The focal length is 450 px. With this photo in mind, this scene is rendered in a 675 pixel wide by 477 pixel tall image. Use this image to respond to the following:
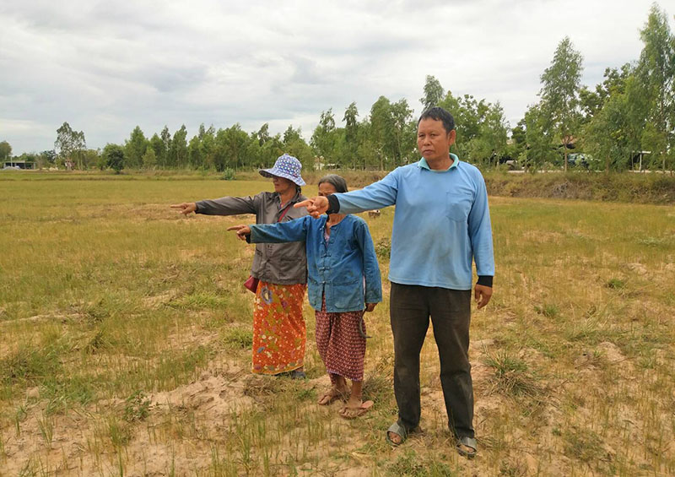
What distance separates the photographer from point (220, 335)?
4.97 meters

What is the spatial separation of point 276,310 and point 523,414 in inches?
79.4

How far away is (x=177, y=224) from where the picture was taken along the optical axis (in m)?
14.4

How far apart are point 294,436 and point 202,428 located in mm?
636

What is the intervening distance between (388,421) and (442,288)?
1.13 meters

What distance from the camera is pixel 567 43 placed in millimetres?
27844

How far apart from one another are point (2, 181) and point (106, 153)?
1408 inches

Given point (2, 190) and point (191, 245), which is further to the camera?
point (2, 190)

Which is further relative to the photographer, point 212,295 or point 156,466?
point 212,295

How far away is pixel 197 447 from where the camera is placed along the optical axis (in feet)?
9.39

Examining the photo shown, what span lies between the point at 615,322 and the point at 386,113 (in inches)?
1572

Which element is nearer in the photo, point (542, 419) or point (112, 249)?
point (542, 419)

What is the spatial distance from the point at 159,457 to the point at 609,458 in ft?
8.90

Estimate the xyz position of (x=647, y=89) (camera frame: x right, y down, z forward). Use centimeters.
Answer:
(1592, -767, 2320)

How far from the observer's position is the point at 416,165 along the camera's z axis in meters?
2.74

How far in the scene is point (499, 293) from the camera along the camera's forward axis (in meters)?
6.63

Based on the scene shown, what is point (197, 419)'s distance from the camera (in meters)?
3.21

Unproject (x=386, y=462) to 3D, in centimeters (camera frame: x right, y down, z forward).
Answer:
(29, 131, 266)

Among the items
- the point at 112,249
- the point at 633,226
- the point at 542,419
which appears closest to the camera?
the point at 542,419

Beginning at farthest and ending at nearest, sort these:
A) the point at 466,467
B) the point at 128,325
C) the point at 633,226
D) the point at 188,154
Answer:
the point at 188,154 → the point at 633,226 → the point at 128,325 → the point at 466,467

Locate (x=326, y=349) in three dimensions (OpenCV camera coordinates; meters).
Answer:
(-0.08, 0.83, 3.39)

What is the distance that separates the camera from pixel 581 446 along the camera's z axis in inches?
111

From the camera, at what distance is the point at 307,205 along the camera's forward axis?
2514 millimetres
